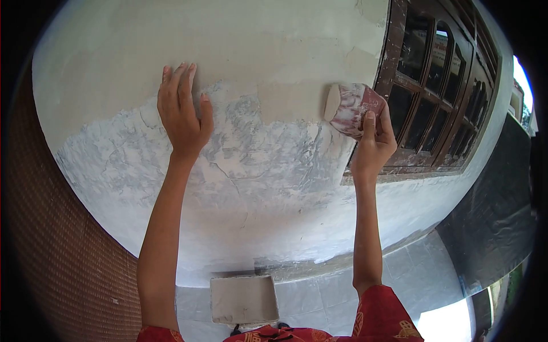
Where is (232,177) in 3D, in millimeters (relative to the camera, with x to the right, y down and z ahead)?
(-91, 5, 382)

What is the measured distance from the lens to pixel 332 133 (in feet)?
1.12

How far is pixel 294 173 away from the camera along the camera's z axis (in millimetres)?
400

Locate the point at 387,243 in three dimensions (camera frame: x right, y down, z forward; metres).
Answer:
(0.885, 0.531, 1.077)

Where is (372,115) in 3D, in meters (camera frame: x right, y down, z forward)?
(0.163, -0.098, 0.243)

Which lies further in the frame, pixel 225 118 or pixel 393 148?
pixel 225 118

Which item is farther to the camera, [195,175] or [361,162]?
[195,175]

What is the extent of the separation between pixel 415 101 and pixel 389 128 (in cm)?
26.1

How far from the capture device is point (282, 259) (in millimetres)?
834

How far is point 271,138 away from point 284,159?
61 mm

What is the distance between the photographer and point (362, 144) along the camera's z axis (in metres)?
0.25

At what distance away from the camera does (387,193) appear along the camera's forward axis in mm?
546

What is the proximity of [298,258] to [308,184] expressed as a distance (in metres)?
0.59

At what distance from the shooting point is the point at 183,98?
207 millimetres

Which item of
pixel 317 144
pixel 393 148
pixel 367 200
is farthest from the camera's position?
pixel 317 144

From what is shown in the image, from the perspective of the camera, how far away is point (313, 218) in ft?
1.84

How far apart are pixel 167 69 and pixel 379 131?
35.5 centimetres

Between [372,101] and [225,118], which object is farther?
[225,118]

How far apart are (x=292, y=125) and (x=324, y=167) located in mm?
142

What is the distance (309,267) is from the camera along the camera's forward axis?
40.29 inches

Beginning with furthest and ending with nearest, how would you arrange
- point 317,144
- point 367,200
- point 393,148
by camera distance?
1. point 317,144
2. point 367,200
3. point 393,148

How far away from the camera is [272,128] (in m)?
0.31

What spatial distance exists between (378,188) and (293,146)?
0.36 m
